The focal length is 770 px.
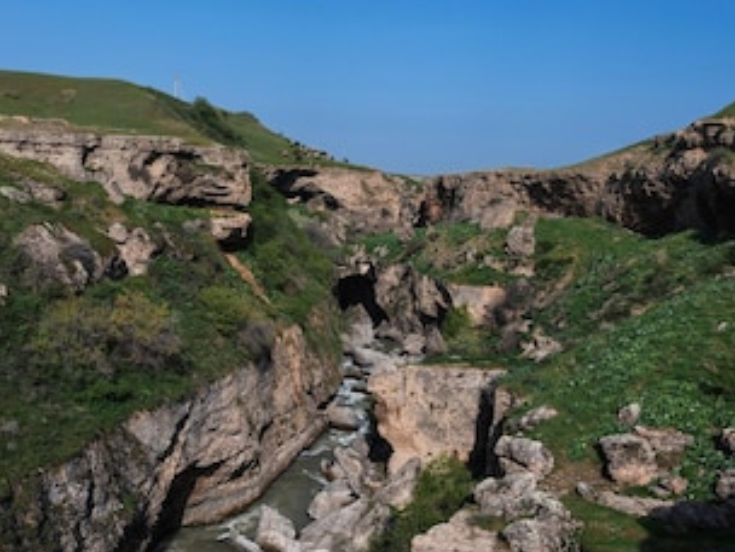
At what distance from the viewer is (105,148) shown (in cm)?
4347

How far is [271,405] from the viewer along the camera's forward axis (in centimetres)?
3204

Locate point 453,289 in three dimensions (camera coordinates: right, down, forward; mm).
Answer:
(4789, 820, 44216)

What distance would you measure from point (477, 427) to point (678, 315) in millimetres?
7263

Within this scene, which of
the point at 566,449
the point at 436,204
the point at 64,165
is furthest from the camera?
the point at 436,204

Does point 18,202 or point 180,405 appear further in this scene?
point 18,202

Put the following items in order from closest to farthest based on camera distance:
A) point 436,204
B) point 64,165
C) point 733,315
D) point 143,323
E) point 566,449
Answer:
1. point 566,449
2. point 733,315
3. point 143,323
4. point 64,165
5. point 436,204

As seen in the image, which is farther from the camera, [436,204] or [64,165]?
[436,204]

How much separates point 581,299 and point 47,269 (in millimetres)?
24157

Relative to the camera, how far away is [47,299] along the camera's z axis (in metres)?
27.7

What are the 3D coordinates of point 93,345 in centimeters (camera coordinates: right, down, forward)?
(-947, 238, 2567)

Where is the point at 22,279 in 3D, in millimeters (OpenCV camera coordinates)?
(-12919, 145, 27852)

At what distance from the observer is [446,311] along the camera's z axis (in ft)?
149

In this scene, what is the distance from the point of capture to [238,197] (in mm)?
45856

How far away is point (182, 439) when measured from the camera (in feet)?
83.9

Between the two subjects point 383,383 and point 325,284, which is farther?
point 325,284

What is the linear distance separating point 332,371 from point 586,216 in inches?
812

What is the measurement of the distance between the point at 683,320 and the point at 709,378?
15.1 feet

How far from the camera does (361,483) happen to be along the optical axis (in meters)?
28.8

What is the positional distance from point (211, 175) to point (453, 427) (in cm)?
2521

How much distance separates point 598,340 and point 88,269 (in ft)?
64.5

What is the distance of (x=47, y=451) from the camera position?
20.0 m

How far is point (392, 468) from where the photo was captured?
87.6ft
